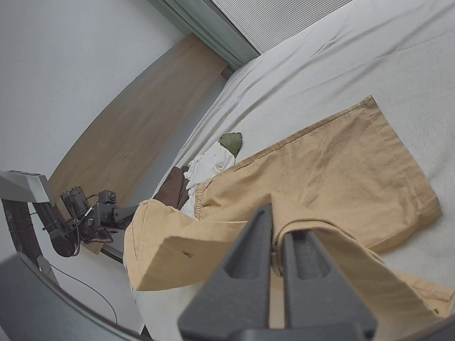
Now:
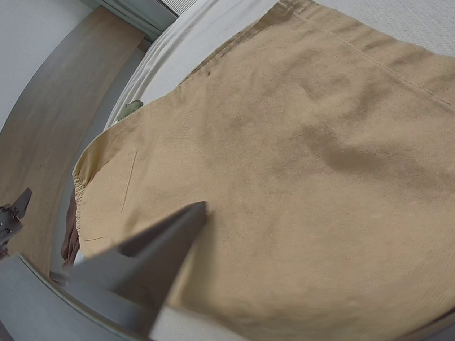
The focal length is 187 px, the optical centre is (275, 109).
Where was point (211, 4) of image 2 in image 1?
[300, 66]
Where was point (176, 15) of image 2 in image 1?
[257, 51]
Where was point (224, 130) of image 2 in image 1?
[329, 178]
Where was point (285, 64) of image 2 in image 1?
[362, 152]
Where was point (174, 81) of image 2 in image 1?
[276, 129]
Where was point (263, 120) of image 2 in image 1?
[349, 178]
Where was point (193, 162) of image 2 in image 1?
[311, 190]
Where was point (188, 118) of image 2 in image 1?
[303, 165]
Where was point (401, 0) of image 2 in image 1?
[422, 129]
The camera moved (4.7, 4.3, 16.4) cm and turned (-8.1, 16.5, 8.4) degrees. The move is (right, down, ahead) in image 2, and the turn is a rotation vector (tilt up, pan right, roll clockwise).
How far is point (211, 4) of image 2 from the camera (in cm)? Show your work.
In image 1: (300, 66)
Lens distortion: too large to triangulate
Depth ≈ 43.8 cm
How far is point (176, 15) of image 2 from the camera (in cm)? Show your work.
In image 1: (257, 51)
Lens distortion: too large to triangulate
Depth ≈ 104.1 cm
